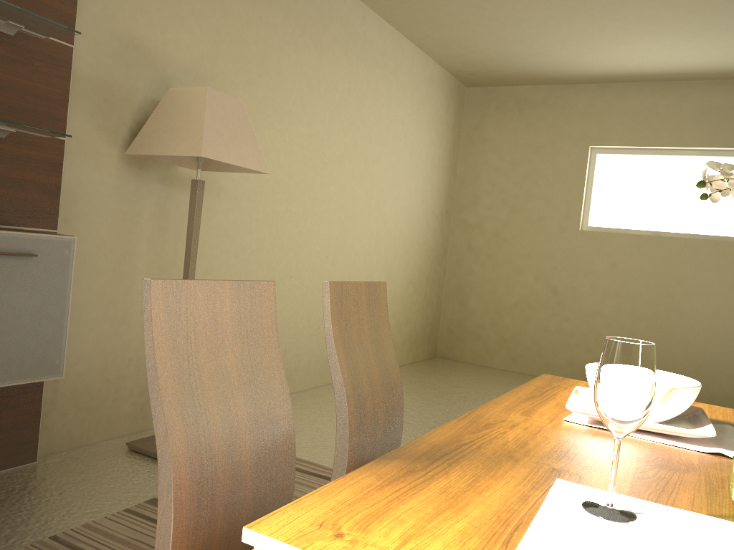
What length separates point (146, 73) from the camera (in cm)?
318

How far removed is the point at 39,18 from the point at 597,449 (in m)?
2.42

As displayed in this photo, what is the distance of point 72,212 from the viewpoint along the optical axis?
115 inches

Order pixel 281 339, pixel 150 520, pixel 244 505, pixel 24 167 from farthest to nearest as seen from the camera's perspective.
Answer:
pixel 281 339 > pixel 24 167 > pixel 150 520 > pixel 244 505

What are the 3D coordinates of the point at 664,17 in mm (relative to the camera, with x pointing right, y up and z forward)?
(2132, 1849, 4561)

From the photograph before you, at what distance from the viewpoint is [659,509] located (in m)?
0.88

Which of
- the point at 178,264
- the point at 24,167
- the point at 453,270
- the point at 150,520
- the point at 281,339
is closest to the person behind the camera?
the point at 150,520

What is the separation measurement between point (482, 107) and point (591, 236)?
71.6 inches

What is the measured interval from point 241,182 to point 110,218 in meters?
0.98

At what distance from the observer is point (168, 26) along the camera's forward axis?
327 centimetres

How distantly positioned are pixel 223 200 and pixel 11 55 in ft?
4.68

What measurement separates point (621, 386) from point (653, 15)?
4576 millimetres

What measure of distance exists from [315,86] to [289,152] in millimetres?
554

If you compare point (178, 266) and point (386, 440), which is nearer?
point (386, 440)

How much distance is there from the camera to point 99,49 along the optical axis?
2938 millimetres

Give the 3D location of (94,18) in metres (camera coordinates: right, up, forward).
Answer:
(-1.24, 1.17, 2.90)

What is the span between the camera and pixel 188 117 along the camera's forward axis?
294 centimetres

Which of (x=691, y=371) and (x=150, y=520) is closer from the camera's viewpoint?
(x=150, y=520)

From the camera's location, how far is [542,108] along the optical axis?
6559 millimetres

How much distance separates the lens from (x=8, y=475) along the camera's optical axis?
8.79 ft

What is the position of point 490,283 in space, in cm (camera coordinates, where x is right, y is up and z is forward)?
(132, -10, 679)

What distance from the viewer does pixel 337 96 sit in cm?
473

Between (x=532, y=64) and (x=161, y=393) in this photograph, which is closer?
(x=161, y=393)
